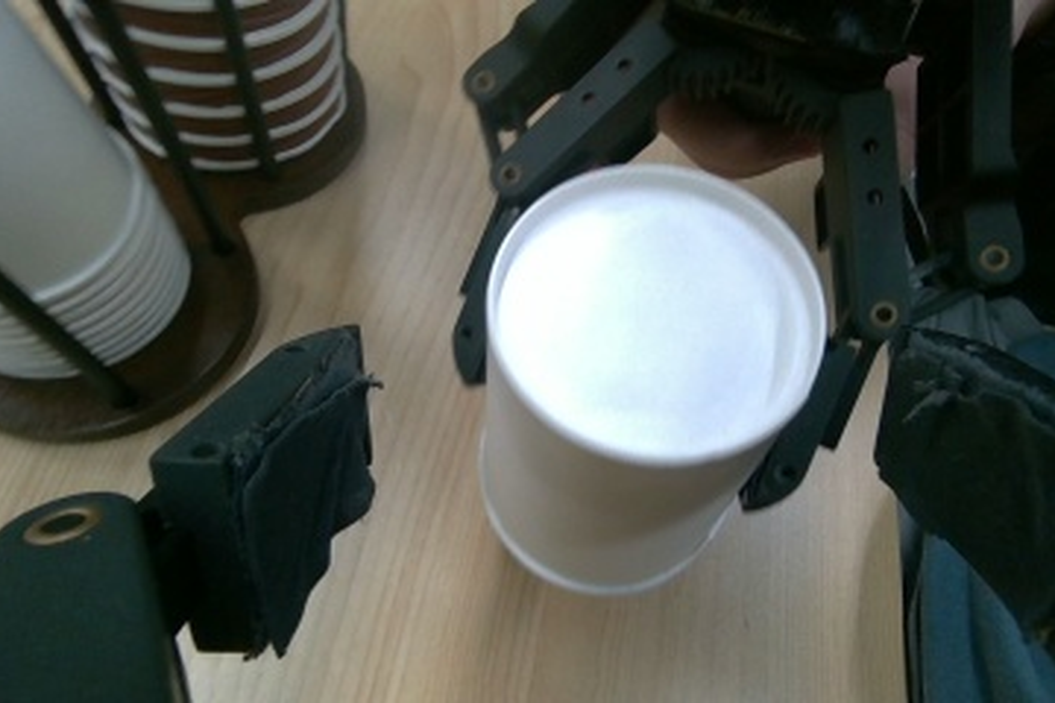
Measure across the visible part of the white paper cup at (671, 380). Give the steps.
Physical span ≈ 4.8 cm
Opposite edges: (487, 374), (809, 386)
Span in the image = √((809 - 487)² + (386 - 374)²) = 322 px
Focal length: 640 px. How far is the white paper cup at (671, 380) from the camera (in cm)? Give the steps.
Depth = focal length × physical span / span in the image = 640 × 4.8 / 322 = 9.5 cm
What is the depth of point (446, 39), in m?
0.324
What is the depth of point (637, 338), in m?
0.096
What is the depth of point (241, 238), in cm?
24.3
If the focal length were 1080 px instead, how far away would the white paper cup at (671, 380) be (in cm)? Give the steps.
Depth = focal length × physical span / span in the image = 1080 × 4.8 / 322 = 16.1 cm
